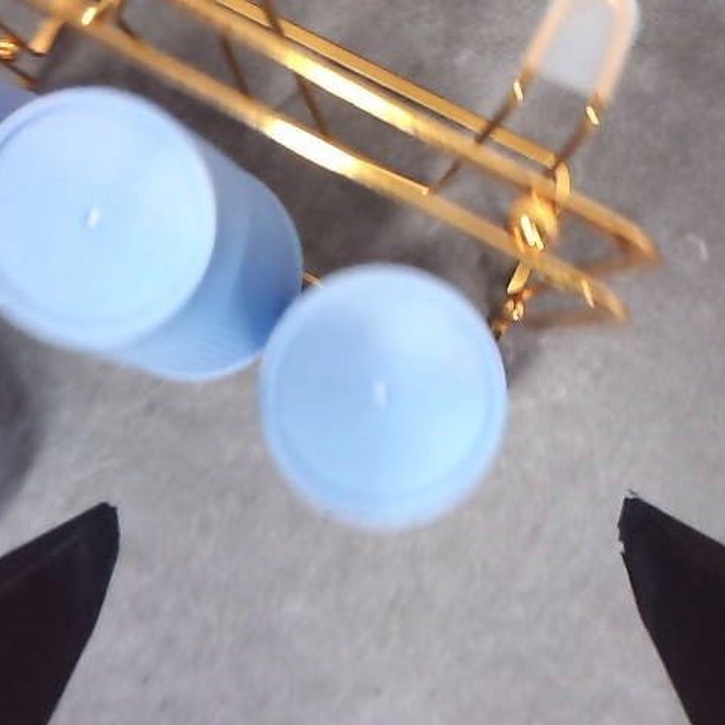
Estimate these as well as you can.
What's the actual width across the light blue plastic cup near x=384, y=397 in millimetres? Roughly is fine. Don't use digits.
fifty-five millimetres
